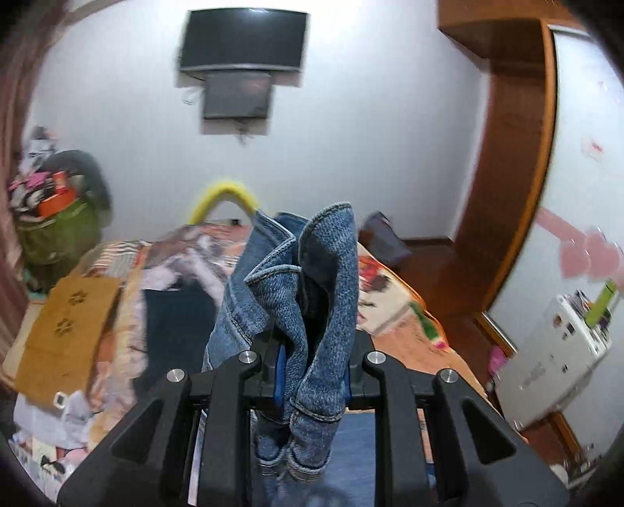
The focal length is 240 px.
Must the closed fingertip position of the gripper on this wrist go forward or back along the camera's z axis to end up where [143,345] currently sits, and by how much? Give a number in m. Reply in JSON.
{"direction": "forward", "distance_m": 0.297}

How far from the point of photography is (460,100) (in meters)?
1.50

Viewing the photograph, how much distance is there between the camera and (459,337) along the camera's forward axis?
1.19 metres

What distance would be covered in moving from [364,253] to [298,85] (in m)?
1.14

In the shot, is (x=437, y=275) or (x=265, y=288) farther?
(x=437, y=275)

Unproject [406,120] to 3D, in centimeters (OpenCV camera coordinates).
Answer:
(70.9, -98.7, 151.4)

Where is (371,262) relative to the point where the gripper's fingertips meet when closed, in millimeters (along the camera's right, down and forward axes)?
(190, 0, 627)

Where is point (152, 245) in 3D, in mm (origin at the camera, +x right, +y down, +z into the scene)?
(-577, -23, 724)

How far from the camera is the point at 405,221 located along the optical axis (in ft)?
6.59

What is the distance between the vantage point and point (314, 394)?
0.07m

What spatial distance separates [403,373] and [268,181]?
155.1 cm

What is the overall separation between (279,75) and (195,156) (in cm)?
71.7

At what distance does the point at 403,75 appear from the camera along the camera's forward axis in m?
1.31

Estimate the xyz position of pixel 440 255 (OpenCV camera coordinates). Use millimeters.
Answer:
(1202, 38, 2042)

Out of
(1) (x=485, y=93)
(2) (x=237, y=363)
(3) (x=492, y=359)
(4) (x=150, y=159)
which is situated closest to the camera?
(2) (x=237, y=363)

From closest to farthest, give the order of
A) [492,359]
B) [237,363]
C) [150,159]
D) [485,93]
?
[237,363] → [492,359] → [150,159] → [485,93]

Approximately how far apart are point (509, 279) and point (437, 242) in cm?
121.4

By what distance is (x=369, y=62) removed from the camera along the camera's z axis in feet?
4.00

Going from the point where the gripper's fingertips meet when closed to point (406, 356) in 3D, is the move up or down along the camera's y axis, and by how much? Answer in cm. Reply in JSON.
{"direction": "down", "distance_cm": 20.1}

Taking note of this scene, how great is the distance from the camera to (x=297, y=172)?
152.8 cm

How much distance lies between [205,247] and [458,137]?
2.18 meters

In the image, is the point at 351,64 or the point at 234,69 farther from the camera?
the point at 351,64

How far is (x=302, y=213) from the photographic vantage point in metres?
1.70

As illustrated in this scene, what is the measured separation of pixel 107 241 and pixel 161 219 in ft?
1.74

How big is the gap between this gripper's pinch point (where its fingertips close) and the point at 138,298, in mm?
642

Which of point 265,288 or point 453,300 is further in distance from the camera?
point 453,300

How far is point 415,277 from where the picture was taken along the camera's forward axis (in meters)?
1.70
